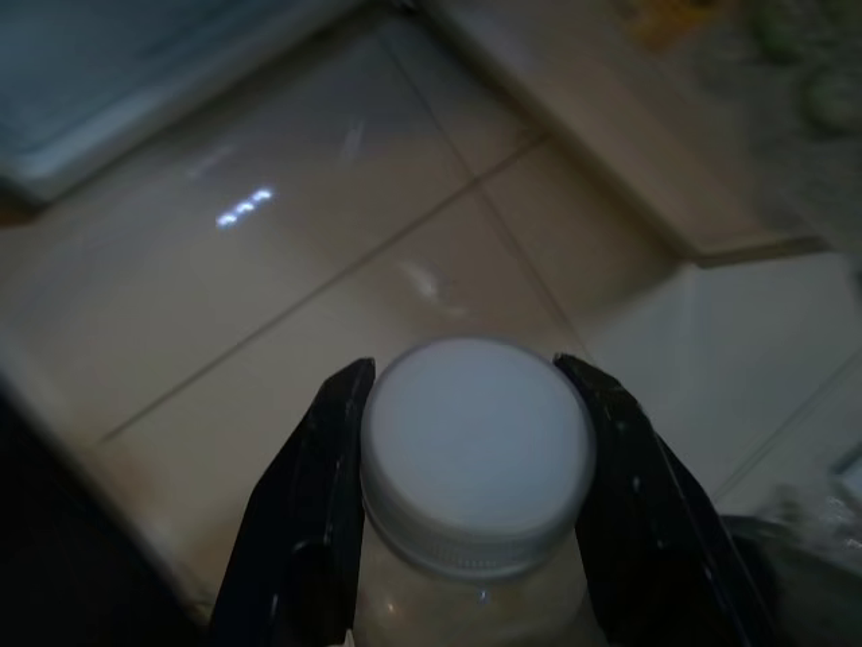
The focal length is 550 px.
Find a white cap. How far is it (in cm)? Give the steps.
Position in the image: (473, 430)
Opposite edges: (464, 580), (488, 338)
Span in pixels = √((488 - 464)² + (580 - 338)²) = 243 px
Actual span ≈ 3.7 cm
Depth = focal length · actual span / span in pixels = 550 · 3.7 / 243 = 8.4 cm
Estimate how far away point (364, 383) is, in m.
0.089
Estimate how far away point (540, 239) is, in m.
0.776
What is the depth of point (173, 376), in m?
0.591
